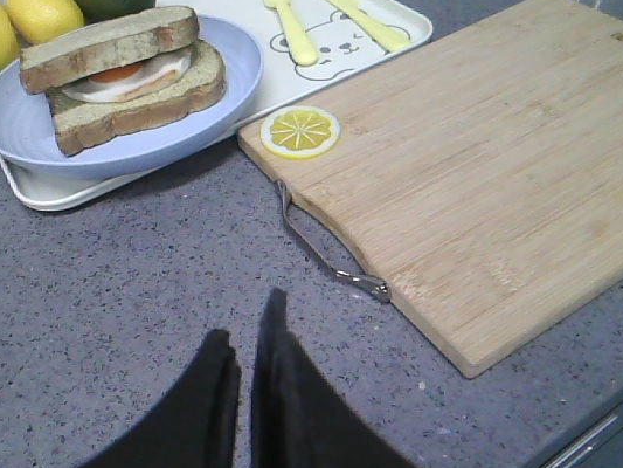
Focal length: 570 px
From the camera, how far is the egg slice near (133,80), in centimeters?
Looks like 44 cm.
What distance separates the bread near (97,47) from the yellow fork near (292,29), in centimeters?
I get 20 cm.
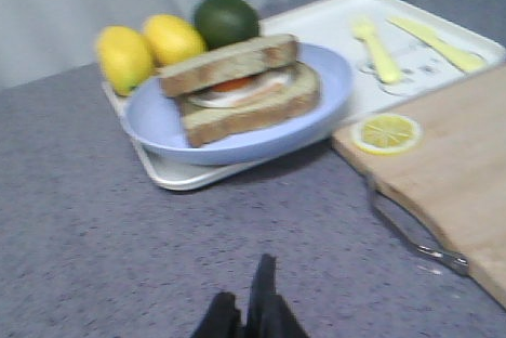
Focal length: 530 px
From the camera, how far is the egg slice near (217,96), in centimeters?
Looks like 49 cm.
What distance separates the egg slice near (217,96) from the plate near (150,120), in centimeters?
I get 8 cm.
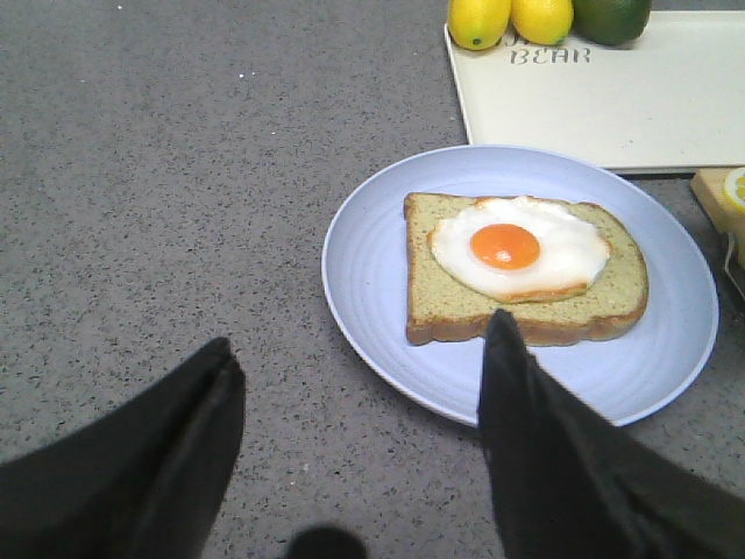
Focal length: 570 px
From the camera, how far is the egg slice near (518,249), in centimeters?
Looks like 34 cm.
What distance separates the plate near (630,375) from the green avocado near (607,22), in centimeters?
I get 38 cm.
